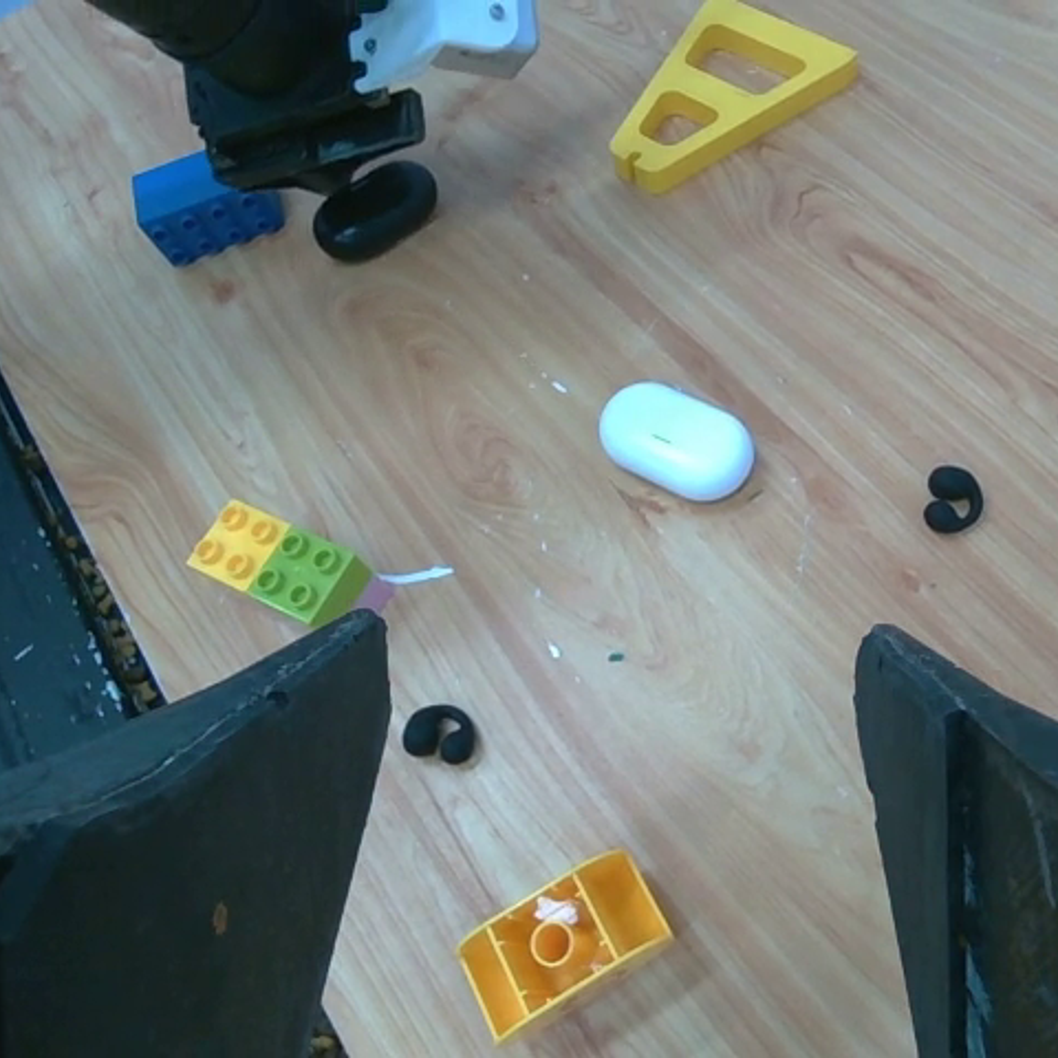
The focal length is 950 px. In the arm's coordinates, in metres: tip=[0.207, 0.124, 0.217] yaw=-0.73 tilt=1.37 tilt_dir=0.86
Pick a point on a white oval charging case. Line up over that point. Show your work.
White oval charging case: at (677, 441)
Going straight down, the gripper lands at: (708, 852)
Offset right in the picture ≈ -0.007 m
Offset up in the picture ≈ 0.153 m
Picture right, in the arm's axes = (cos(yaw), sin(yaw)) = (cos(-0.73), sin(-0.73)) = (0.745, -0.667)
Picture up, in the arm's axes = (-sin(yaw), cos(yaw)) = (0.667, 0.745)
Move = offset right · picture right + offset up · picture up = -0.007 · (0.745, -0.667) + 0.153 · (0.667, 0.745) = (0.097, 0.119) m
Goal = tip + move = (0.207, 0.124) + (0.097, 0.119) = (0.304, 0.243) m
Length of the move = √(0.097² + 0.119²) = 0.154 m
Lined up before moving (within 0.02 m)? 0.154 ≥ 0.02, so no
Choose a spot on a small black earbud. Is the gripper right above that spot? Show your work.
Small black earbud: at (951, 483)
Going straight down, the gripper lands at: (708, 852)
Offset right in the picture ≈ 0.099 m
Offset up in the picture ≈ 0.133 m
Picture right, in the arm's axes = (cos(yaw), sin(yaw)) = (cos(-0.73), sin(-0.73)) = (0.745, -0.667)
Picture up, in the arm's axes = (-sin(yaw), cos(yaw)) = (0.667, 0.745)
Move = offset right · picture right + offset up · picture up = 0.099 · (0.745, -0.667) + 0.133 · (0.667, 0.745) = (0.162, 0.033) m
Goal = tip + move = (0.207, 0.124) + (0.162, 0.033) = (0.369, 0.157) m
Length of the move = √(0.162² + 0.033²) = 0.165 m
Lined up (within 0.02 m)? 0.165 ≥ 0.02, so no
